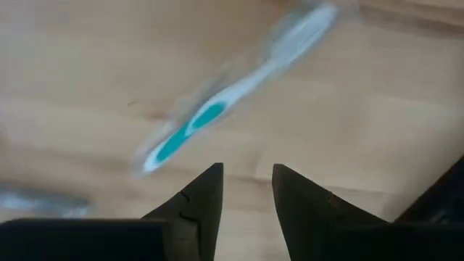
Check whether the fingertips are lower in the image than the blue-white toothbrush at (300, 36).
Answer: yes
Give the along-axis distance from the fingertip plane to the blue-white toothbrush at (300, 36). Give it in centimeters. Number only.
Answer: 4.8
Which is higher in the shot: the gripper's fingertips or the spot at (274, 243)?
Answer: the gripper's fingertips
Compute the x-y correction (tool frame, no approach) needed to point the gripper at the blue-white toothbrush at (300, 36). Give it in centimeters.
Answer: right 3.0 / up 6.0
